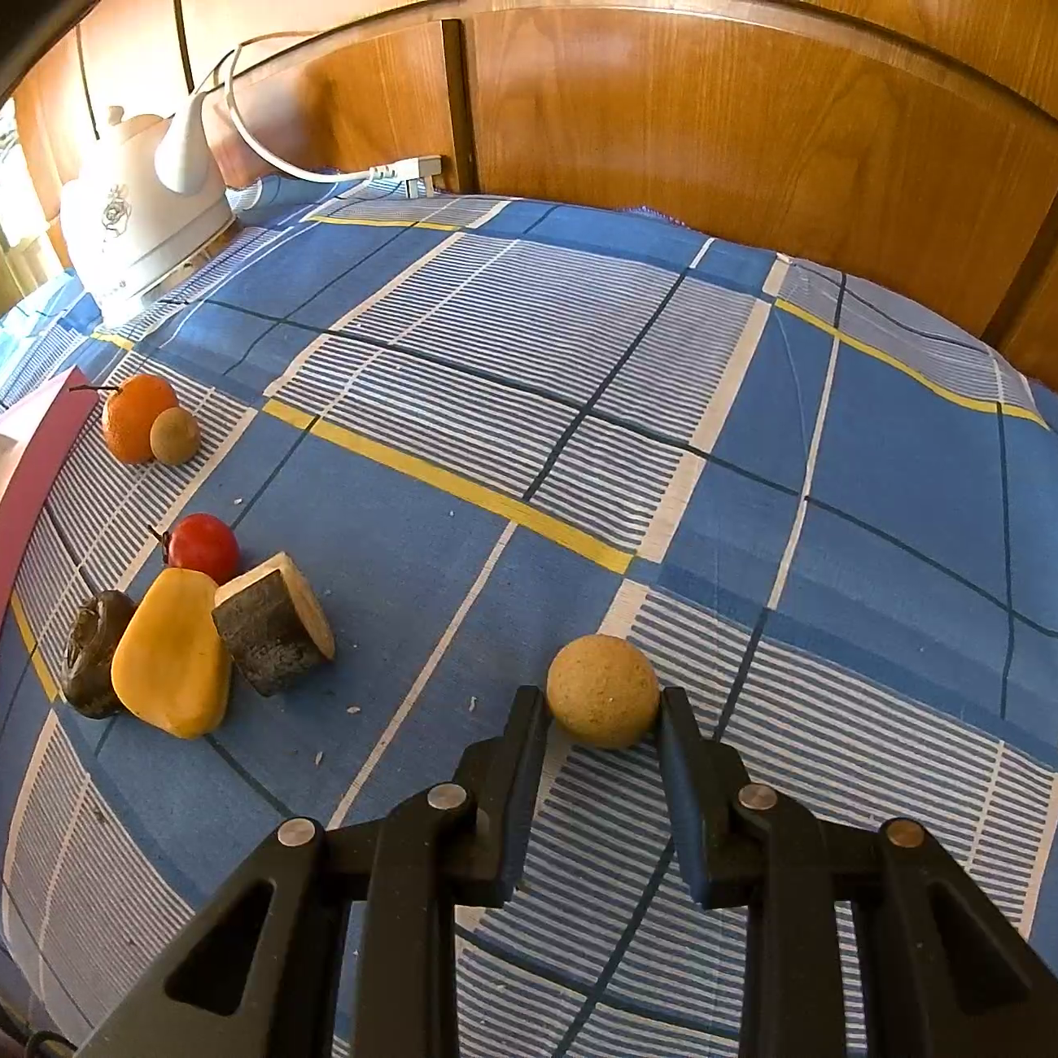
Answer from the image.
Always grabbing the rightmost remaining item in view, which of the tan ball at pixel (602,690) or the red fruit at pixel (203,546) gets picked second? The red fruit
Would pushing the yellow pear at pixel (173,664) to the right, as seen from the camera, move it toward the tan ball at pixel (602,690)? Yes
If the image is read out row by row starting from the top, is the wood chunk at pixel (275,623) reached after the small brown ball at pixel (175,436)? Yes
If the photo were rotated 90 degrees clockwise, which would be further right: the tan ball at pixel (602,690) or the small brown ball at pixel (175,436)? The small brown ball
